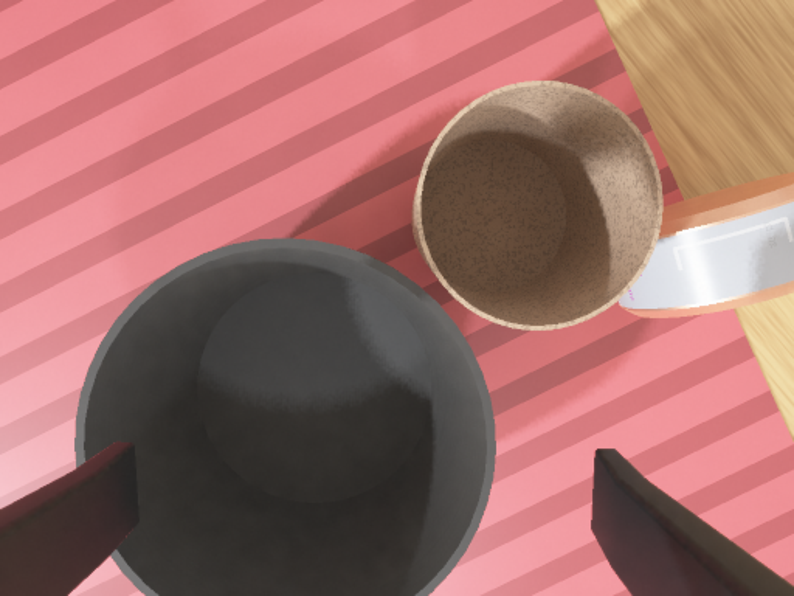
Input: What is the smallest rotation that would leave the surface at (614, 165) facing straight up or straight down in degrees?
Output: 89
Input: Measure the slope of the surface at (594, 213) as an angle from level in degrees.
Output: 89
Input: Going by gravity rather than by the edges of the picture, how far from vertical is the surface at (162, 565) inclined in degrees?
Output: 3
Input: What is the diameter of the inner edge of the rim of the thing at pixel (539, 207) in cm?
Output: 7.1
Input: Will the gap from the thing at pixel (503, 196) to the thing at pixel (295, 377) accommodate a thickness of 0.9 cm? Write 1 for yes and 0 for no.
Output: 0
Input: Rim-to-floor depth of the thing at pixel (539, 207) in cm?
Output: 9.5
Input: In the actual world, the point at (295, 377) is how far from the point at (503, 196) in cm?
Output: 12.4
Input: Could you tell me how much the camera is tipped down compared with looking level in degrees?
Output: 85
